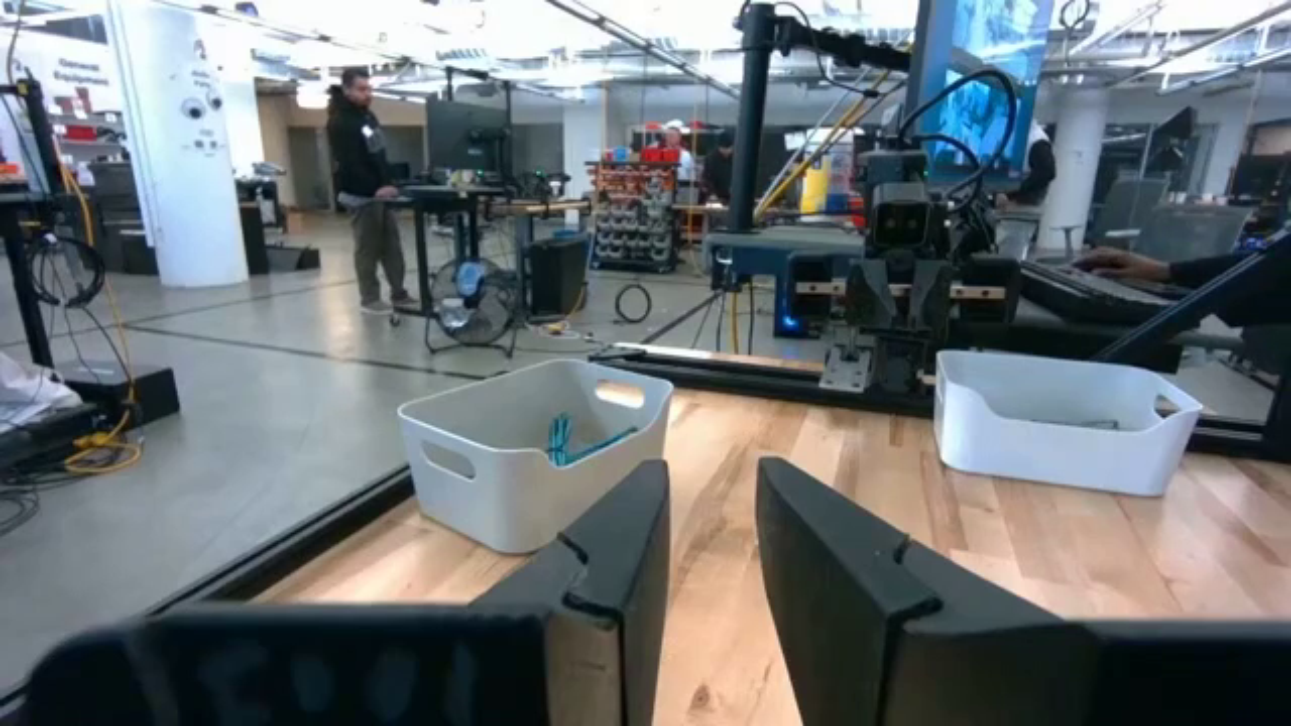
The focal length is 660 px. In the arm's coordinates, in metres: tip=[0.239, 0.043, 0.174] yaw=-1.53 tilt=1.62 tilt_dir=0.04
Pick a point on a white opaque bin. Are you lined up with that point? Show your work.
White opaque bin: at (495, 491)
Spot straight below the gripper: below the image
Error right in the image ≈ -0.103 m
Error up in the image ≈ 0.251 m
Image right, in the arm's axes = (cos(yaw), sin(yaw)) = (cos(-1.53), sin(-1.53)) = (0.041, -0.999)
Image up, in the arm's axes = (-sin(yaw), cos(yaw)) = (0.999, 0.041)
Move = error right × image right + error up × image up = -0.103 × (0.041, -0.999) + 0.251 × (0.999, 0.041) = (0.247, 0.113) m
Goal = tip + move = (0.239, 0.043) + (0.247, 0.113) = (0.486, 0.156) m
Length of the move = √(0.247² + 0.113²) = 0.272 m
Lined up (within 0.02 m)? 0.272 ≥ 0.02, so no
